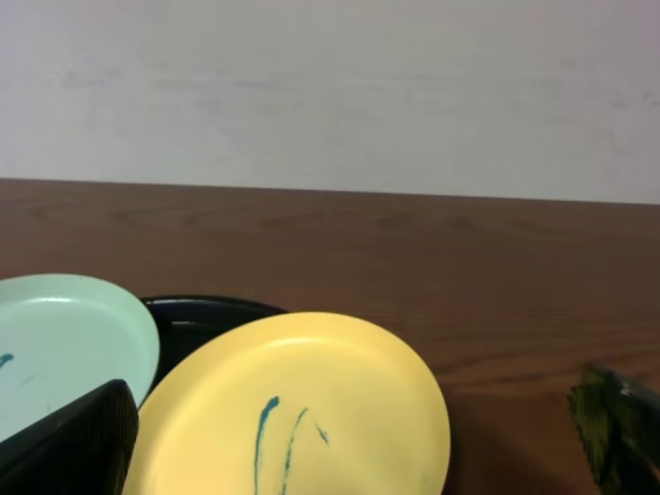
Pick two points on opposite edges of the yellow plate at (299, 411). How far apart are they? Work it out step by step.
Physical span: about 17.8 cm
Opposite edges: (145, 404), (443, 404)
Apparent span = 443 - 145 = 298 px
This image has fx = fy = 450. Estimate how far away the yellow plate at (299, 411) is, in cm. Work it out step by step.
Depth = focal length * physical span / apparent span = 450 * 17.8 / 298 = 26.9 cm
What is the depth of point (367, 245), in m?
0.495
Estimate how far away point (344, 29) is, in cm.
51.8
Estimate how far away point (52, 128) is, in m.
0.610
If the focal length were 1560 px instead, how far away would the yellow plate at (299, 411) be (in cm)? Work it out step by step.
Depth = focal length * physical span / apparent span = 1560 * 17.8 / 298 = 93.2 cm
